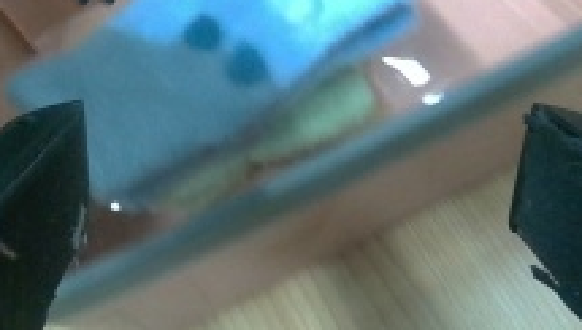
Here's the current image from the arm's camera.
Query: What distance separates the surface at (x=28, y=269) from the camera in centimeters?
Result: about 7.3 centimeters
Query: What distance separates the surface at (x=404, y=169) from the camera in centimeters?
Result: about 17.5 centimeters
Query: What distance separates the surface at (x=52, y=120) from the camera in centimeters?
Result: about 8.6 centimeters
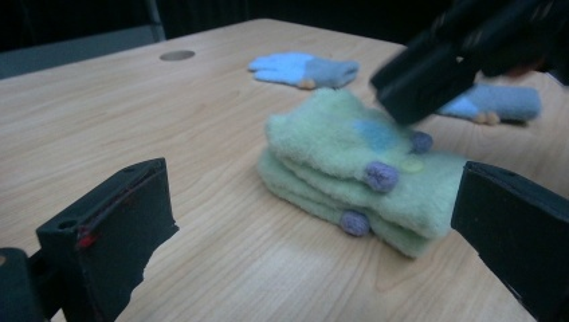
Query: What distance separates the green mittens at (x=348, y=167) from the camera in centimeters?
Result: about 14.7 centimeters
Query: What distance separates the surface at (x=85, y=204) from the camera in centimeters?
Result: about 6.4 centimeters
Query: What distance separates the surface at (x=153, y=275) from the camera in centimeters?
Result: about 14.2 centimeters
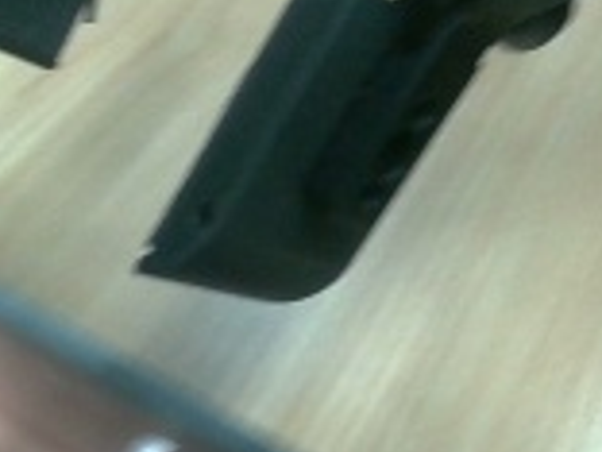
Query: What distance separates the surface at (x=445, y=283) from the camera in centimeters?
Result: about 25.1 centimeters
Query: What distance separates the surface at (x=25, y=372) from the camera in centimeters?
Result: about 18.8 centimeters
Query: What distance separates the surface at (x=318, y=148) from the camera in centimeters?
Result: about 9.3 centimeters
